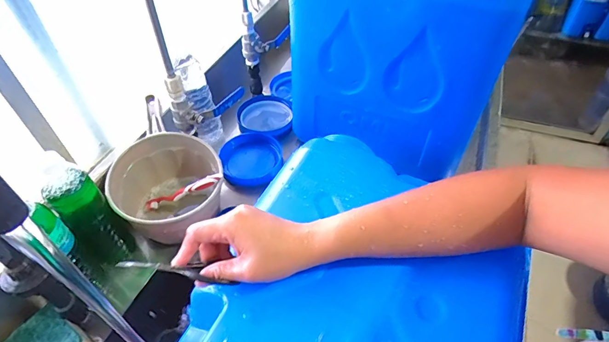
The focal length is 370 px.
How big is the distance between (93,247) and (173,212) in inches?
5.48

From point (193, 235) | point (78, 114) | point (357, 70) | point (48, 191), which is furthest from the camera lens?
point (78, 114)

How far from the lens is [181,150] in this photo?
64.1cm

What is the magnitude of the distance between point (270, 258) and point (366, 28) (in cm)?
34.6

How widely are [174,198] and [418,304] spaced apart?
41.1cm

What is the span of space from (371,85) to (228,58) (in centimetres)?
37.4

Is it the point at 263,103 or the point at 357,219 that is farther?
the point at 263,103

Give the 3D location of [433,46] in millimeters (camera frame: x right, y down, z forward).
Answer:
(171, -164, 485)

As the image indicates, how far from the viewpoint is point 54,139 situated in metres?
0.57

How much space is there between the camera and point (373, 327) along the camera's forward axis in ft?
1.12

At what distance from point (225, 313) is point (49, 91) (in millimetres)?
499

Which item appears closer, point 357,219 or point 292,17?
point 357,219

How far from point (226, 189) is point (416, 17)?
0.45 meters

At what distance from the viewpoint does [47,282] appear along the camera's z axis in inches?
17.44

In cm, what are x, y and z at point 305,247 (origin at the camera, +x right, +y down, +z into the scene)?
(0.1, 7.2, 34.5)

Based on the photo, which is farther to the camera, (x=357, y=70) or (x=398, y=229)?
(x=357, y=70)

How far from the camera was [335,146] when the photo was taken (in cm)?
52.5

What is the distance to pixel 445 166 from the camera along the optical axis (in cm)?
61.1

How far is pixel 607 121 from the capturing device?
191.1 centimetres

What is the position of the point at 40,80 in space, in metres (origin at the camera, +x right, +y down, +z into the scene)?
(-0.424, -0.146, 0.591)

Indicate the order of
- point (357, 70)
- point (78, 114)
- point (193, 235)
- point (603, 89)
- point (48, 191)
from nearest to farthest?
1. point (193, 235)
2. point (48, 191)
3. point (357, 70)
4. point (78, 114)
5. point (603, 89)

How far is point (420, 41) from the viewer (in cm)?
48.6

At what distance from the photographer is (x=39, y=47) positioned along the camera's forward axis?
56.1 centimetres
